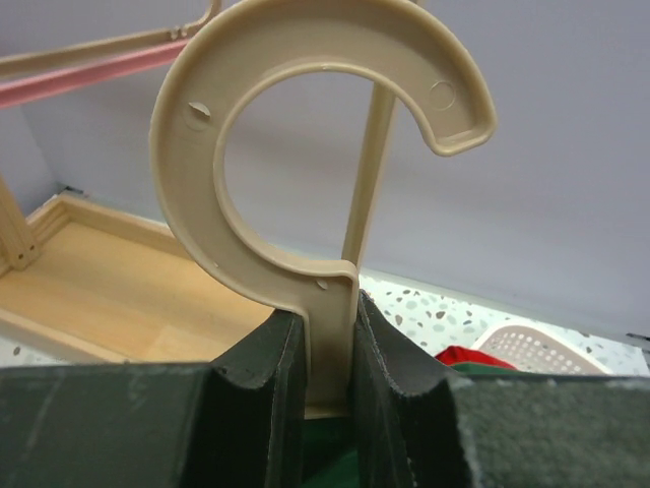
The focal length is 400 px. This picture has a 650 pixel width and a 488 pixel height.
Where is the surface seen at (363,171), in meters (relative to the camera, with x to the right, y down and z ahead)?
(0.024, -0.062, 0.315)

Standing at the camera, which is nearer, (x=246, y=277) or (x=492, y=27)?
(x=246, y=277)

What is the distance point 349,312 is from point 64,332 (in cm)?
60.7

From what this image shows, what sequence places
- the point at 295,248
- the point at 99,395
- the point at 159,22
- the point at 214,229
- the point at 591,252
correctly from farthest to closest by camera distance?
the point at 295,248
the point at 591,252
the point at 159,22
the point at 214,229
the point at 99,395

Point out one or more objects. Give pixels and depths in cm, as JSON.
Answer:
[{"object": "hook", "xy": [306, 153], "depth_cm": 62.3}]

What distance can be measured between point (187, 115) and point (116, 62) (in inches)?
14.19

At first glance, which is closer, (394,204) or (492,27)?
(492,27)

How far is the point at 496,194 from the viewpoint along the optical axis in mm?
591

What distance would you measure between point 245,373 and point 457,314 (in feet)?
2.13

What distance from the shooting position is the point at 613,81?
45.9 cm

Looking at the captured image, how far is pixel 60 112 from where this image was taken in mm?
687

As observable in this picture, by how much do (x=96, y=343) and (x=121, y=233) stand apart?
0.21 metres

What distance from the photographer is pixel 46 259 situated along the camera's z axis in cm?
65.3

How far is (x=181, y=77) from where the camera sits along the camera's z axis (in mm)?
79

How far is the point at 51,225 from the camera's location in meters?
0.68

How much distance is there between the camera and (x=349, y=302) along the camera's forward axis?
4.36 inches

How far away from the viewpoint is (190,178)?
90 millimetres

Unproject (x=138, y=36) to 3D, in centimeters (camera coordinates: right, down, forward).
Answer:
(-20.6, -22.6, 41.7)
